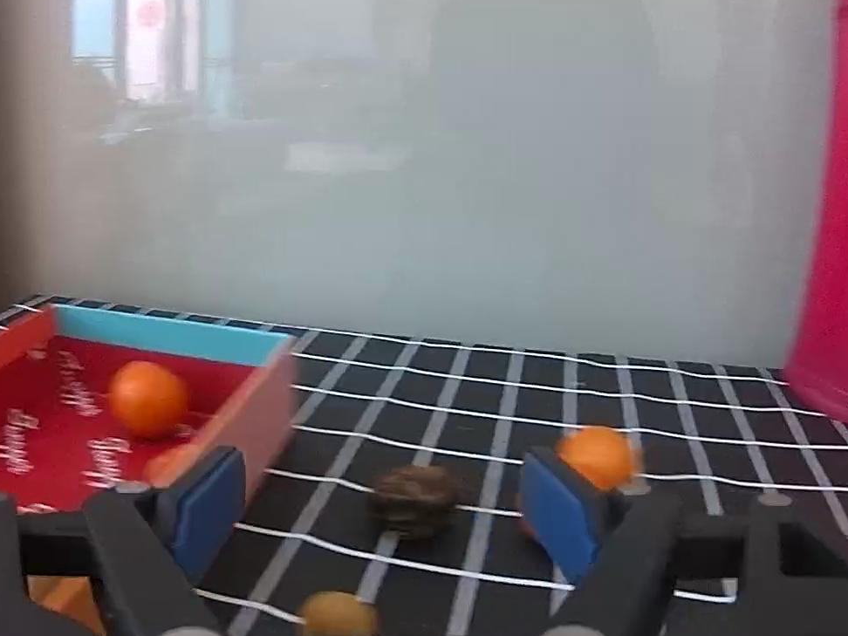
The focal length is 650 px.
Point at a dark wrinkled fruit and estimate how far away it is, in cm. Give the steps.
Location: (411, 501)
Edges: (370, 501), (456, 501)
Apparent span = 456 - 370 = 86 px
True span ~ 3.8 cm
Depth = focal length * true span / apparent span = 650 * 3.8 / 86 = 28.7 cm
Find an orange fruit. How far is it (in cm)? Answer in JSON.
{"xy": [145, 394], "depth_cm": 32.8}
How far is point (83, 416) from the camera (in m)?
0.361
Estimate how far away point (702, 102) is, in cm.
43.4
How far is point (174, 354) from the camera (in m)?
0.367
